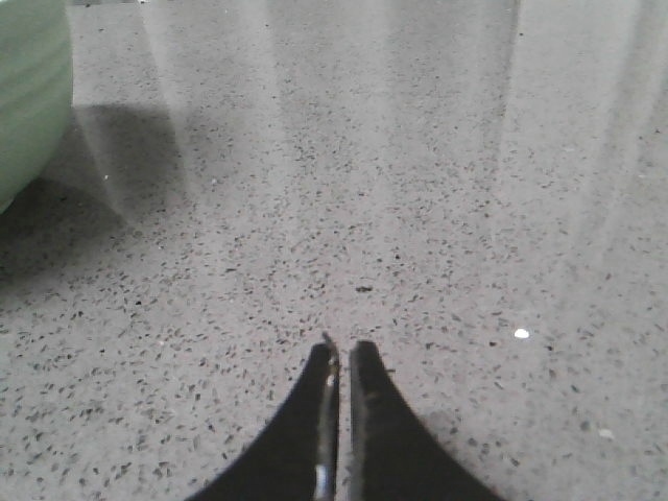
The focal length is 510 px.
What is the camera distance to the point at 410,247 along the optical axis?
207 mm

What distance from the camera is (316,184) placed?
9.88 inches

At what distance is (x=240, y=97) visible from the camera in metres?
0.346

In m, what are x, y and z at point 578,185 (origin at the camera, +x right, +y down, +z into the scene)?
(0.110, -0.025, 0.235)

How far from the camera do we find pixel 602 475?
0.424 feet

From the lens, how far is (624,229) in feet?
0.681

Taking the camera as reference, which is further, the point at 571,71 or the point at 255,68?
the point at 255,68

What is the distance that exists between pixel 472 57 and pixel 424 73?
46mm

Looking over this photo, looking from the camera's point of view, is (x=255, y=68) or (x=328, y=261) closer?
(x=328, y=261)

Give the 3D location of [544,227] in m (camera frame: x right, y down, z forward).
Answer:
(0.085, -0.005, 0.212)

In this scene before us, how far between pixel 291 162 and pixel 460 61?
7.03 inches

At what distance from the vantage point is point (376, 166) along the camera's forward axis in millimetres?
261

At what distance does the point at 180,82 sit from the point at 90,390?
0.892 ft

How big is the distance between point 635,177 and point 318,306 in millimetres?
162

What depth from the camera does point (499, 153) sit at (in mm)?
263

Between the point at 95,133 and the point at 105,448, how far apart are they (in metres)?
0.226

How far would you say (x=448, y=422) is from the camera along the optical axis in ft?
0.471

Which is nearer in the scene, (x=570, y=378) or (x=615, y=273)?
(x=570, y=378)

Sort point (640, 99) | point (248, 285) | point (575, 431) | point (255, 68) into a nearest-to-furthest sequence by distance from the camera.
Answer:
1. point (575, 431)
2. point (248, 285)
3. point (640, 99)
4. point (255, 68)

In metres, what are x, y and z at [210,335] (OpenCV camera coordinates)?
(-0.044, 0.033, 0.175)

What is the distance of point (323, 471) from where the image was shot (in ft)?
0.226

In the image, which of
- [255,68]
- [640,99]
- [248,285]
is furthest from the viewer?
[255,68]

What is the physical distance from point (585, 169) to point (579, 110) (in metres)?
0.070
